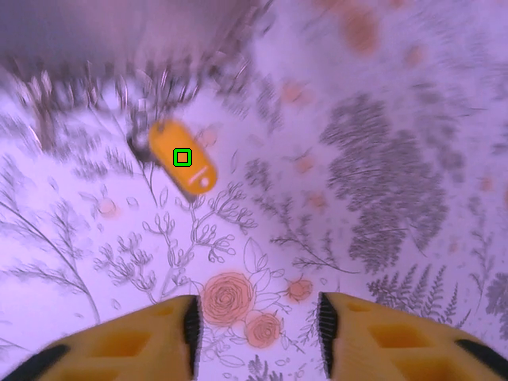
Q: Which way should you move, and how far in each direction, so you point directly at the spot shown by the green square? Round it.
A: 4 cm to the left and 1 cm up.
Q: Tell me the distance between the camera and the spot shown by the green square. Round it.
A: Maybe 18 cm.
